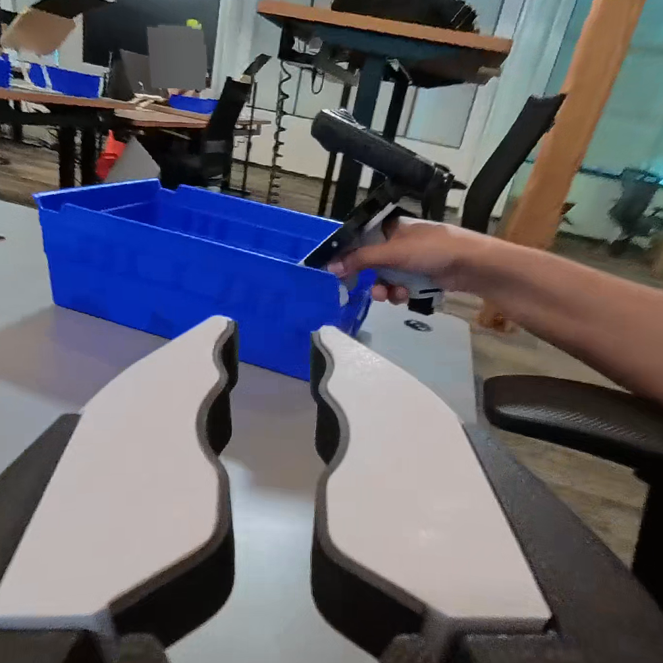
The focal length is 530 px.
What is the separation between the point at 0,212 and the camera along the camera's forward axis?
740 mm

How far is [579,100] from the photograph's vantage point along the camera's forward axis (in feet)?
8.714

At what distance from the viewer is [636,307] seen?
0.449 meters

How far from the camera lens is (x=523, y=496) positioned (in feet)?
0.266

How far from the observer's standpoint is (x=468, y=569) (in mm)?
69

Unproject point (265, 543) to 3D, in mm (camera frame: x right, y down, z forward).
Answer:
(-37, 114, 274)

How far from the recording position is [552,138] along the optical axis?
2.731 metres

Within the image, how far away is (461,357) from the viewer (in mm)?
591

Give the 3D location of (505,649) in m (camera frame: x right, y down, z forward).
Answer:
(0.020, 0.037, 0.060)

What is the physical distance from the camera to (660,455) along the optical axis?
38.1 cm

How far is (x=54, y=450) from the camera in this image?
0.082 m

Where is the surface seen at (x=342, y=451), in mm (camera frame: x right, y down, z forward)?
(1, 20, 87)
